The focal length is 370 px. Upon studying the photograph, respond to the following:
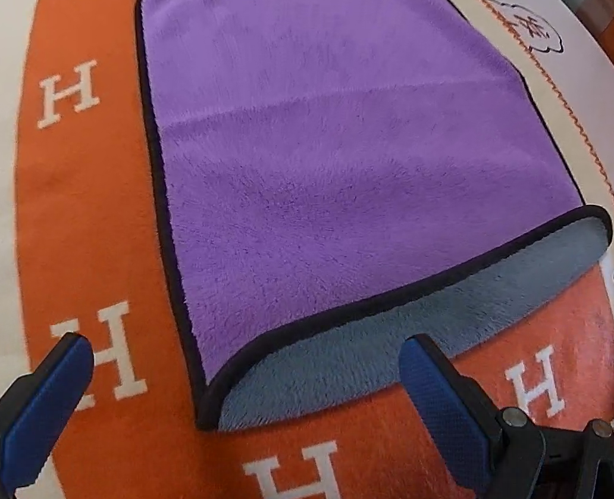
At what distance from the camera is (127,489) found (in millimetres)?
133

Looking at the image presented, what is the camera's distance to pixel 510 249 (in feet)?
0.607

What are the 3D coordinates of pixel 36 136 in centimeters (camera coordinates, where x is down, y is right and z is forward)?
(-7.2, -16.8, 17.7)

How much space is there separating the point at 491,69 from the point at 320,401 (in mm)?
275

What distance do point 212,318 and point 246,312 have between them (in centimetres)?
1.6

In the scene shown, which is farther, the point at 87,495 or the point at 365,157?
the point at 365,157

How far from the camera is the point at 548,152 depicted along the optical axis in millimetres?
232

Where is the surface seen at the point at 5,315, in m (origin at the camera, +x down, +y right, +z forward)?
(0.039, -0.158, 0.144)

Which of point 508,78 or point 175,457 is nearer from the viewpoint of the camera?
point 175,457

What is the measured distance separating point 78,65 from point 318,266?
0.704 ft

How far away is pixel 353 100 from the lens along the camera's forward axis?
0.697ft

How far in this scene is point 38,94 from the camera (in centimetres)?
18.6

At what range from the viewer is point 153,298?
164mm

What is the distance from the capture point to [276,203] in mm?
184

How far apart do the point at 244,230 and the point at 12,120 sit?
18.4 cm

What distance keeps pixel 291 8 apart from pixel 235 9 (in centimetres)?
4.3

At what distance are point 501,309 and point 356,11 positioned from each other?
0.773 ft

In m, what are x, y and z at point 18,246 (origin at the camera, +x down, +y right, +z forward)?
(0.000, -0.158, 0.157)

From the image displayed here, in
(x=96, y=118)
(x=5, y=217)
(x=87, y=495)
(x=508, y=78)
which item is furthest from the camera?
(x=508, y=78)

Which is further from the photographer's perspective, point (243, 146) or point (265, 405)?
point (243, 146)

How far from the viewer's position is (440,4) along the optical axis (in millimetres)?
268

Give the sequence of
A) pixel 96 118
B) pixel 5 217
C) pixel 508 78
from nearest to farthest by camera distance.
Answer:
pixel 5 217 → pixel 96 118 → pixel 508 78

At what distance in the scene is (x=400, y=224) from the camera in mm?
191
